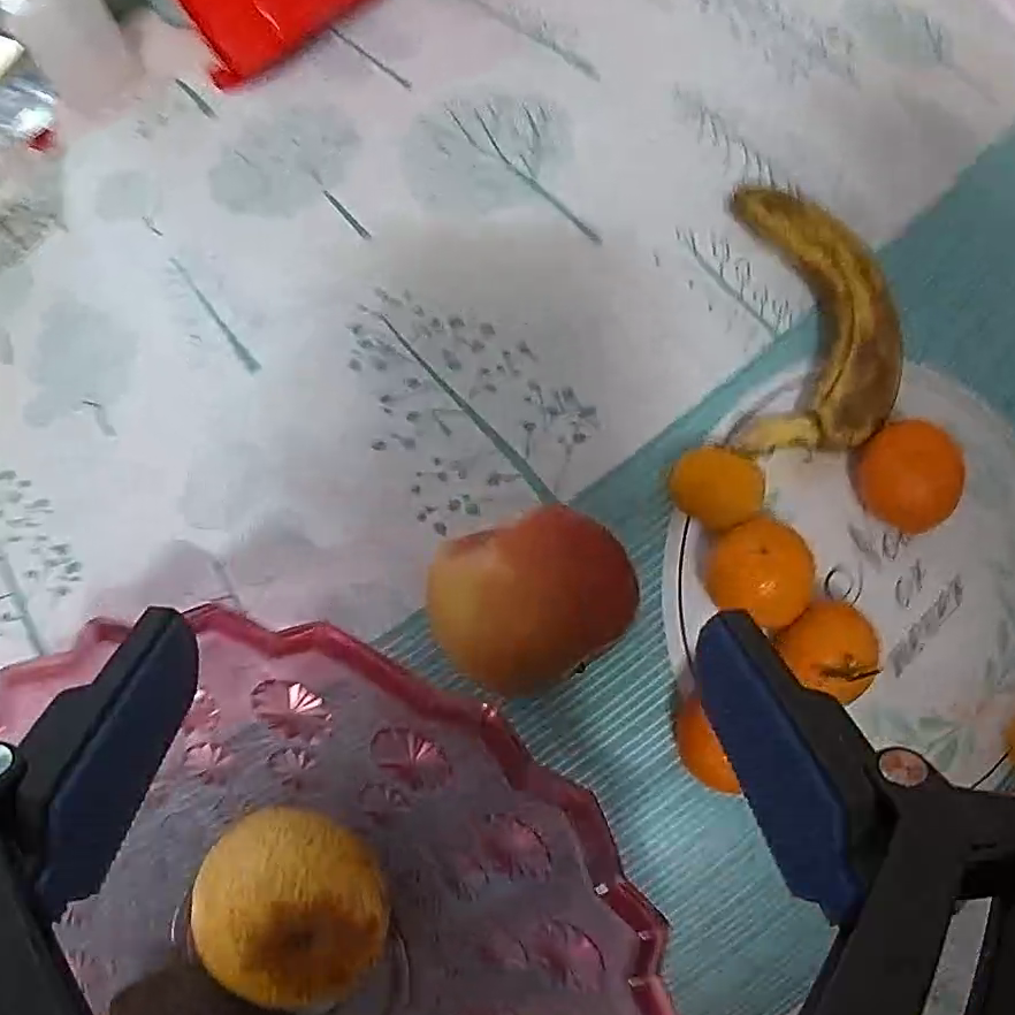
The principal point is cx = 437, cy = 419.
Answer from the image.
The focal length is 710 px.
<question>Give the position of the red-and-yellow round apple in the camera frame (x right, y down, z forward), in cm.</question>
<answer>(2.7, 5.0, 20.6)</answer>
